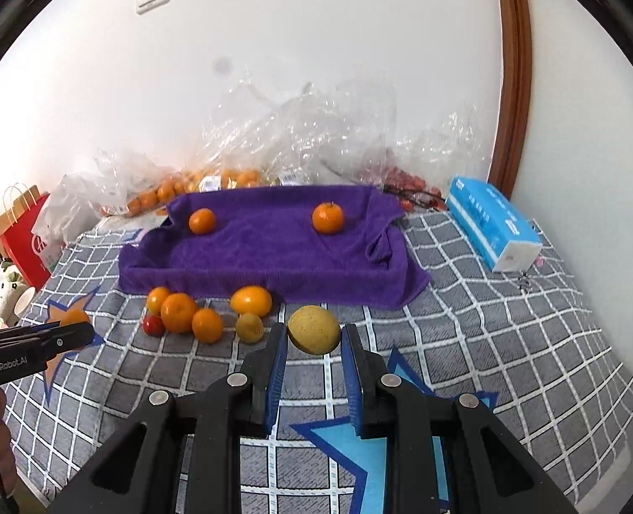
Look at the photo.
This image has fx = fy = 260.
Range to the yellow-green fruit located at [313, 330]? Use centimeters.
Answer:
around 11.4 centimeters
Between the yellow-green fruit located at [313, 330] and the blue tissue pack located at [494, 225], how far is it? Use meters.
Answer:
around 0.285 meters
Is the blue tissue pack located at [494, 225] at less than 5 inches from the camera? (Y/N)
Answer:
N
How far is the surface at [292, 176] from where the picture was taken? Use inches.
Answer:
around 16.6 inches
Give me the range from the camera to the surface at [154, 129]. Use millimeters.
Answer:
around 467 millimeters
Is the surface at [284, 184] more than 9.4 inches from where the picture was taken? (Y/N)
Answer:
Y
